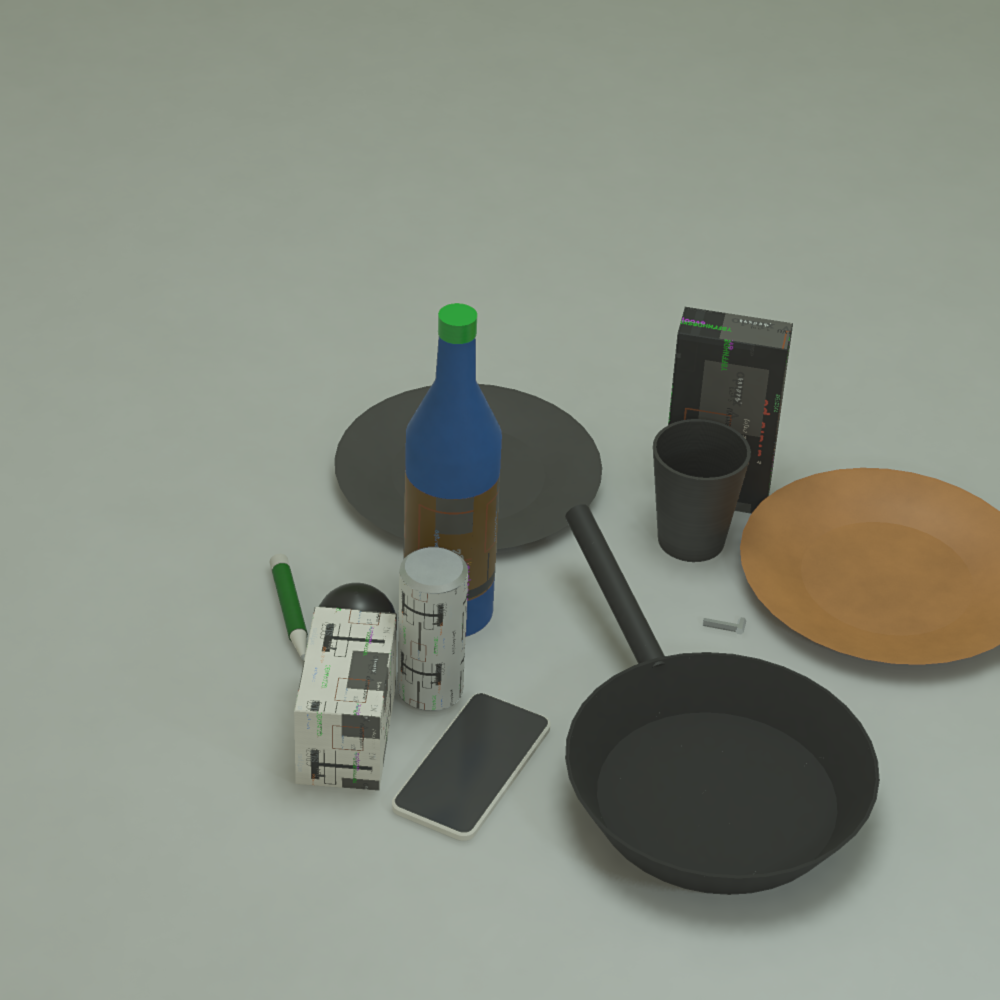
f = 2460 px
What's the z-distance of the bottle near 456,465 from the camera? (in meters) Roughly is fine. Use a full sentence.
The bottle near 456,465 lies at roughly 1.9 meters from the camera.
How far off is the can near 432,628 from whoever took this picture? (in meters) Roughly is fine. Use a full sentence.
From the viewpoint of this photo, the can near 432,628 is 1.9 meters away.
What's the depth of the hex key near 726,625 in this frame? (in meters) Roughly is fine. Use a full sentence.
The hex key near 726,625 appears at a camera distance of 2.1 meters.
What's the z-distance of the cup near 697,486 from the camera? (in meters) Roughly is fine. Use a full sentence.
The distance between the camera and the cup near 697,486 comes out to 2.1 meters.
